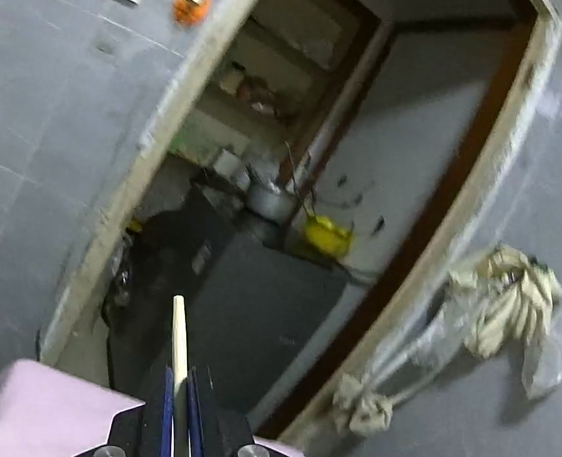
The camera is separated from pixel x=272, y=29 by 1.870 meters.
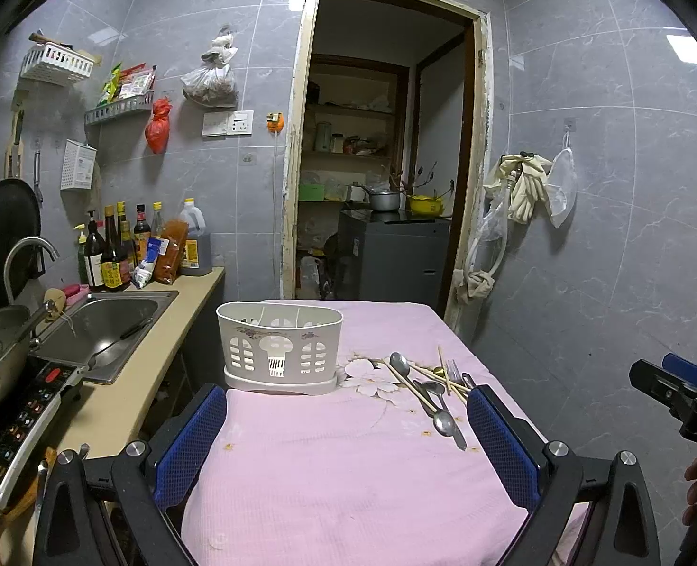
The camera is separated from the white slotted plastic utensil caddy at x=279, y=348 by 0.396 meters.
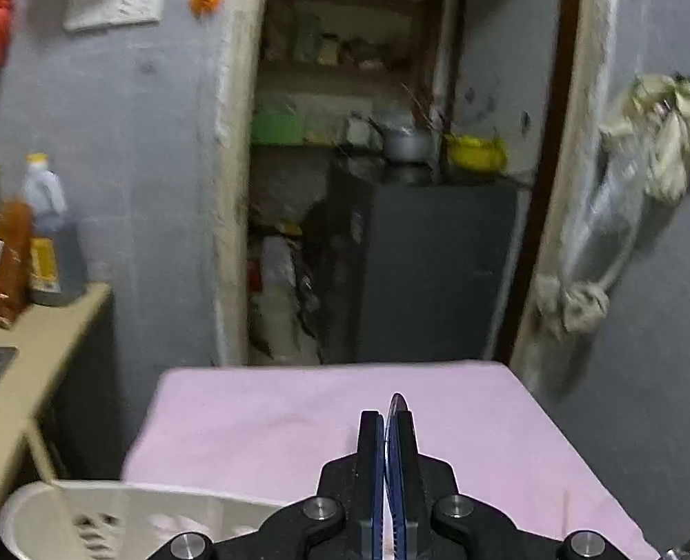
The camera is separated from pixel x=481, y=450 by 0.411 meters.
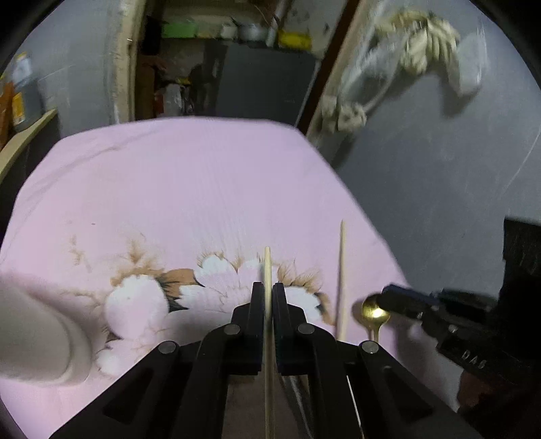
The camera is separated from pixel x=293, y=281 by 0.169 meters.
